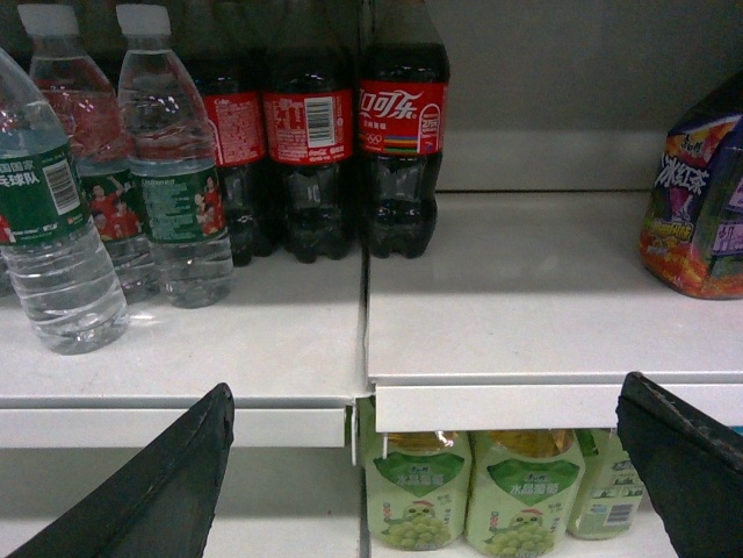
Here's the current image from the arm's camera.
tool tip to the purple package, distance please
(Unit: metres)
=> 0.367
